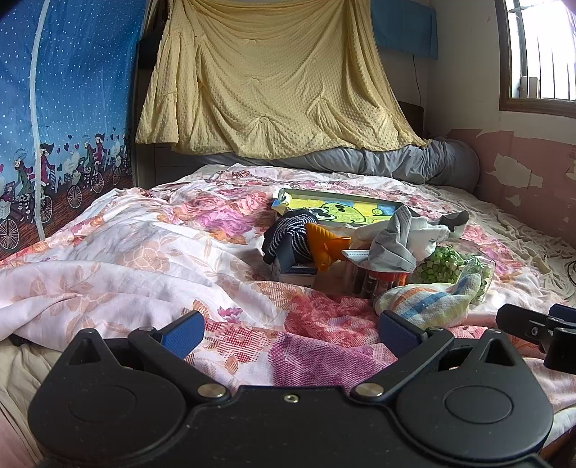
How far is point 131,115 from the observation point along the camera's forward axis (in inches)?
47.33

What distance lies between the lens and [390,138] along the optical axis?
1249mm

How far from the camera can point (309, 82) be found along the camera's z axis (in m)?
1.474

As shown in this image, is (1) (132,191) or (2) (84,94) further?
(2) (84,94)

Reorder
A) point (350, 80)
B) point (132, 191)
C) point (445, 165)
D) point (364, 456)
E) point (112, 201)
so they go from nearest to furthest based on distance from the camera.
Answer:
point (364, 456) < point (112, 201) < point (132, 191) < point (445, 165) < point (350, 80)

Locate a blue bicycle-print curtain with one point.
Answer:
(61, 119)

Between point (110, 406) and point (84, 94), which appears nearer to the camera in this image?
point (110, 406)

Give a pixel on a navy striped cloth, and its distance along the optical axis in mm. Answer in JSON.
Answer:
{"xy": [290, 230], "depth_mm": 359}

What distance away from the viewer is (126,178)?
1259 mm

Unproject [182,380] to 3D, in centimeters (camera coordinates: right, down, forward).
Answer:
(-3.0, 3.5, 6.3)

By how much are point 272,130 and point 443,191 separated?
914mm

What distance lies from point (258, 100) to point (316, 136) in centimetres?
44.8

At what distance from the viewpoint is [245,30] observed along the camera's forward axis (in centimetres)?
140.7

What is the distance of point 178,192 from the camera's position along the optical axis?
0.704m

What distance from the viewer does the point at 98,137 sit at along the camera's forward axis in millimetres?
955

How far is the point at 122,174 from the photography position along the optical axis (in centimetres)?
121.6

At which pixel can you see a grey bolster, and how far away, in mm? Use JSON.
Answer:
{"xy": [407, 162], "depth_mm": 1264}

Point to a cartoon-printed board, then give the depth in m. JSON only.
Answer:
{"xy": [346, 211], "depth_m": 0.704}

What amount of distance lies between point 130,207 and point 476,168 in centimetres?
161.3

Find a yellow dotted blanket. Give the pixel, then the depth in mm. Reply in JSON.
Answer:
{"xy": [266, 79], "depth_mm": 1469}

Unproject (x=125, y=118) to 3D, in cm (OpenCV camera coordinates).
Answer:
(-91.7, -72.7, 115.3)

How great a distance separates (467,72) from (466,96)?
0.596 feet

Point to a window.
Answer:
(540, 50)
